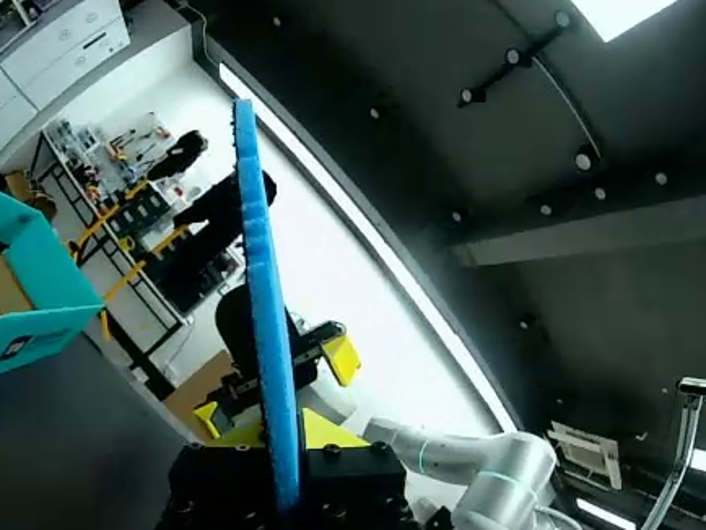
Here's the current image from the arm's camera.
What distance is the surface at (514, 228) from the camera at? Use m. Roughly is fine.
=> 2.54 metres
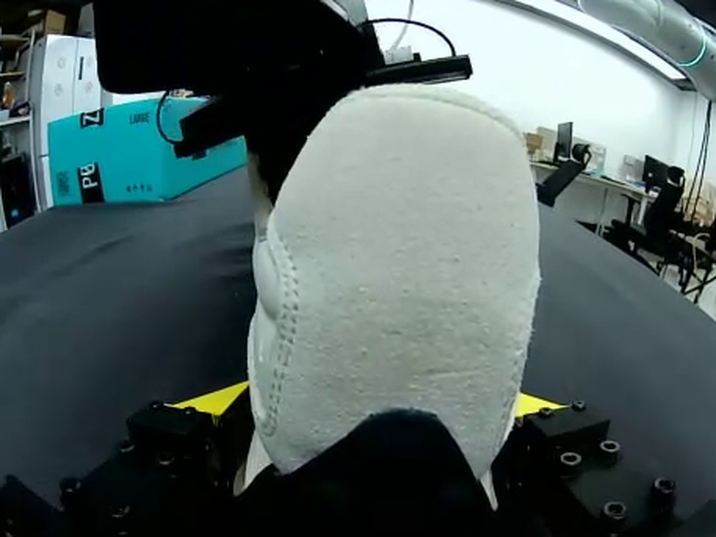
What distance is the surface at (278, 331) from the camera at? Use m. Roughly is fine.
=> 0.06 metres
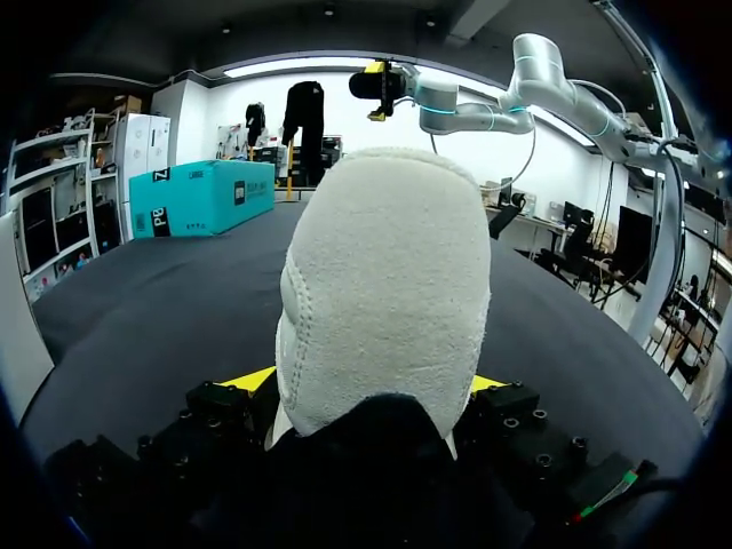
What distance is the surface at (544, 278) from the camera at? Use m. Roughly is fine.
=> 0.35 metres
